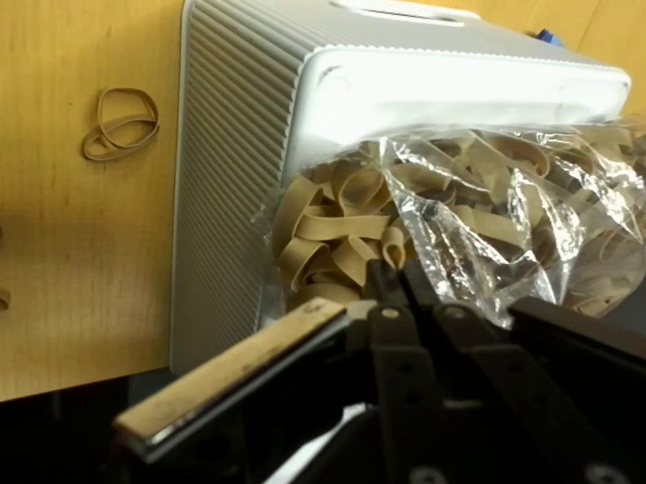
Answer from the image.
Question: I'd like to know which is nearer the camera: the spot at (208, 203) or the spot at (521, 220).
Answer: the spot at (521, 220)

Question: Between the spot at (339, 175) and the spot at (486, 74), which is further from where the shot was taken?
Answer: the spot at (486, 74)

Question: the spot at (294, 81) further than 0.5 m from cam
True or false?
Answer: false

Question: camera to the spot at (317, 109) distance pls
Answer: ~0.237 m

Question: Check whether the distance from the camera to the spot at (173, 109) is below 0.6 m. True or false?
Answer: true

